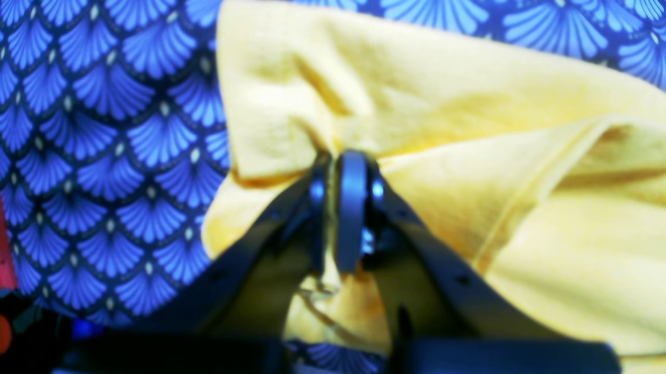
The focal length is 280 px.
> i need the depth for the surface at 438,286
0.061 m
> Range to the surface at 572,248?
0.105 m
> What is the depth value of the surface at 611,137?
0.092 m
